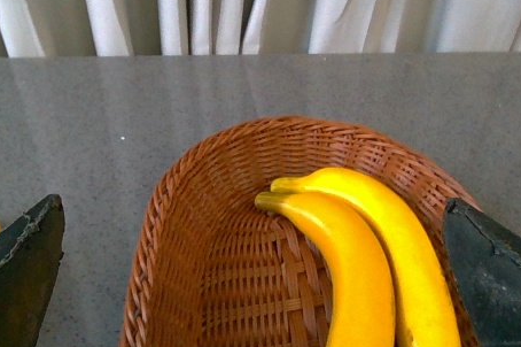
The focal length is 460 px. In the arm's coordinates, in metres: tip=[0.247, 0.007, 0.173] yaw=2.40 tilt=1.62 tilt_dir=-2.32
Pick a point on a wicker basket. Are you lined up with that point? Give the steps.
Wicker basket: at (230, 288)
Where the gripper would land if lowered straight down: below the picture
Error right in the picture ≈ -0.005 m
Error up in the picture ≈ 0.157 m
Picture right, in the arm's axes = (cos(yaw), sin(yaw)) = (cos(2.40), sin(2.40)) = (-0.737, 0.675)
Picture up, in the arm's axes = (-sin(yaw), cos(yaw)) = (-0.675, -0.737)
Move = error right × picture right + error up × picture up = -0.005 × (-0.737, 0.675) + 0.157 × (-0.675, -0.737) = (-0.102, -0.119) m
Goal = tip + move = (0.247, 0.007) + (-0.102, -0.119) = (0.145, -0.112) m
Distance to move = √((-0.102)² + (-0.119)²) = 0.157 m
Lined up (within 0.02 m)? 0.157 ≥ 0.02, so no
